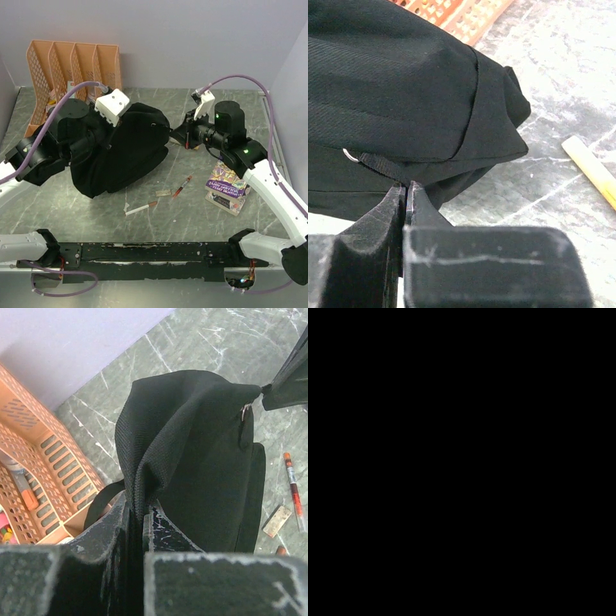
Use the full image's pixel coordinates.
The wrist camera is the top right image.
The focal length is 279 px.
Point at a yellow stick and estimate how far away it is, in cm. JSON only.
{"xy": [601, 176], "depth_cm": 35.0}
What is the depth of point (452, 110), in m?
0.188
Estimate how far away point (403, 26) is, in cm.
17.1
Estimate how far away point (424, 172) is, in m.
0.188
